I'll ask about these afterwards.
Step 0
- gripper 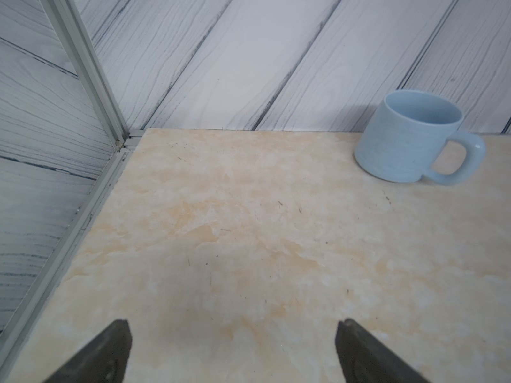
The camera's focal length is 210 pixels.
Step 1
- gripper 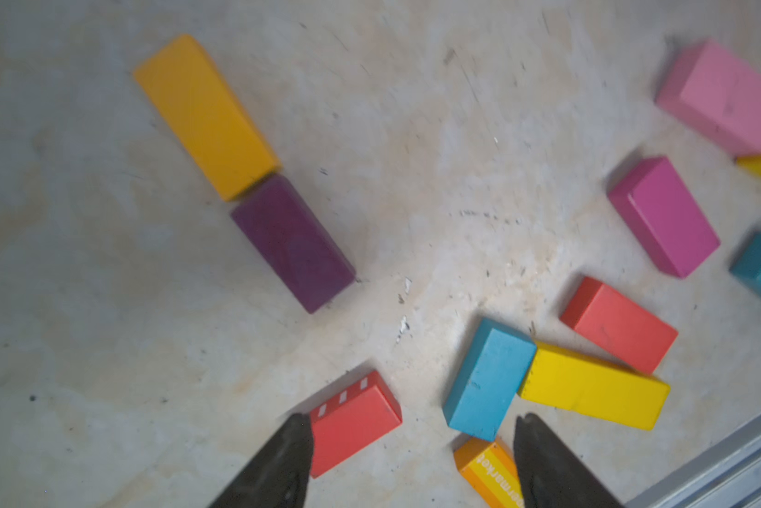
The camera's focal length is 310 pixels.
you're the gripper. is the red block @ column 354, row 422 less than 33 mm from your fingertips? no
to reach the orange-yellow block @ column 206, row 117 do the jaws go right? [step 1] no
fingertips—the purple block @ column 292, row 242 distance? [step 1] 89 mm
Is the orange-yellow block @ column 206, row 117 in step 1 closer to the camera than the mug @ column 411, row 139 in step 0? yes
